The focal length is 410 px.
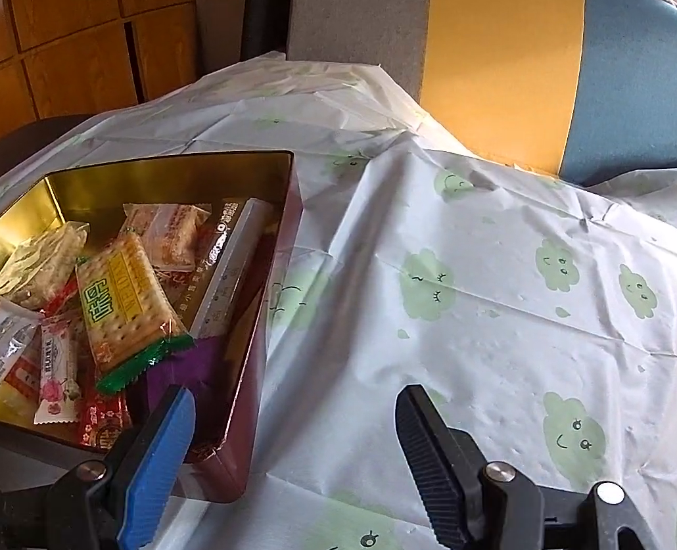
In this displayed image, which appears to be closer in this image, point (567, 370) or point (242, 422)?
point (242, 422)

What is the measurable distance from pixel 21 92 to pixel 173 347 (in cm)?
98.6

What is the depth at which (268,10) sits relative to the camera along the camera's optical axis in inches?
38.51

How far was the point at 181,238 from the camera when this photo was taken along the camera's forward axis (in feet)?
0.888

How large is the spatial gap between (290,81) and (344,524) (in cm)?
74.5

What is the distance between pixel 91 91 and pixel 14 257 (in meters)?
0.917

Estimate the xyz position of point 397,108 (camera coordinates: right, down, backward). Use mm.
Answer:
(124, -334, -761)

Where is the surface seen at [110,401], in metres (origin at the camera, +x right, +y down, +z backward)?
(-0.115, 0.065, -0.176)

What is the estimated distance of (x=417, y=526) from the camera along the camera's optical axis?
163 mm

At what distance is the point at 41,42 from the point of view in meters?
0.687

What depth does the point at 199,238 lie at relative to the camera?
278 mm

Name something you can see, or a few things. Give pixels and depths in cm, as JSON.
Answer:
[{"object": "gold-lined tin box", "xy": [278, 245], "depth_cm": 23.5}, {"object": "yellow cracker pack", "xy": [122, 300], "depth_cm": 19.7}]

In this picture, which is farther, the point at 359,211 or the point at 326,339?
the point at 359,211

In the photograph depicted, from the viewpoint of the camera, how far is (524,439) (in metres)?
0.200

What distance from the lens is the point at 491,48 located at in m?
0.791

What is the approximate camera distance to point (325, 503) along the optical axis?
17.1 centimetres

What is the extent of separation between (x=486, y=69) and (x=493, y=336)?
2.648ft

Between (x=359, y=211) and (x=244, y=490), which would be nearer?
(x=244, y=490)
